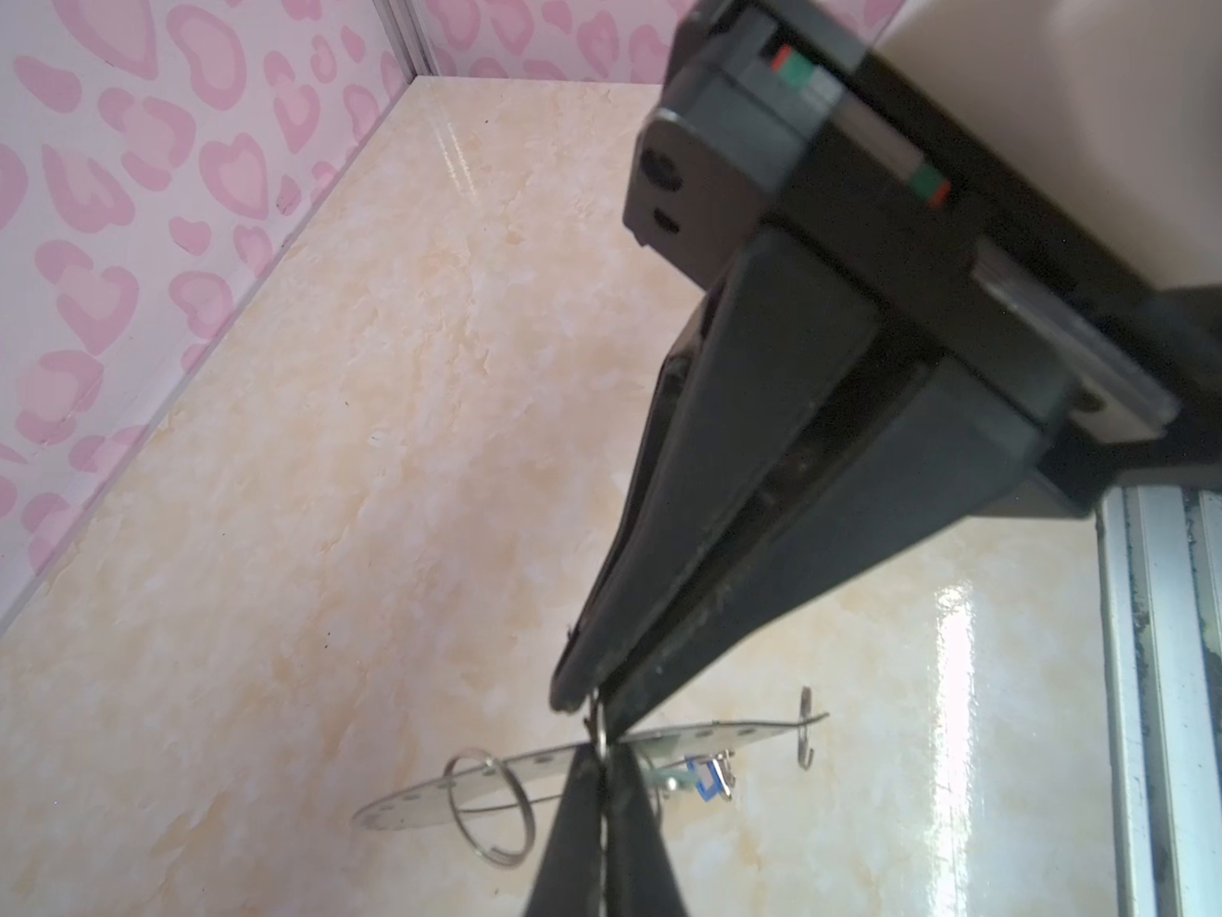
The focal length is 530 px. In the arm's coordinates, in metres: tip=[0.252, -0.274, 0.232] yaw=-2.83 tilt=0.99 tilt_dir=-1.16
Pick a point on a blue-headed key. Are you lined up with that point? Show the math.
Blue-headed key: at (709, 777)
Where the gripper would land if lowered vertically: (667, 781)
Error right in the image ~ 0.024 m
Error up in the image ~ 0.002 m
Image right, in the arm's axes = (cos(yaw), sin(yaw)) = (cos(-2.83), sin(-2.83)) = (-0.952, -0.307)
Image up, in the arm's axes = (-sin(yaw), cos(yaw)) = (0.307, -0.952)
Move = error right * image right + error up * image up = 0.024 * (-0.952, -0.307) + 0.002 * (0.307, -0.952) = (-0.022, -0.009) m
Goal = tip + move = (0.252, -0.274) + (-0.022, -0.009) = (0.230, -0.283) m
Length of the move = sqrt((-0.022)**2 + (-0.009)**2) = 0.024 m
Lined up (within 0.02 m)? 0.024 >= 0.02, so no
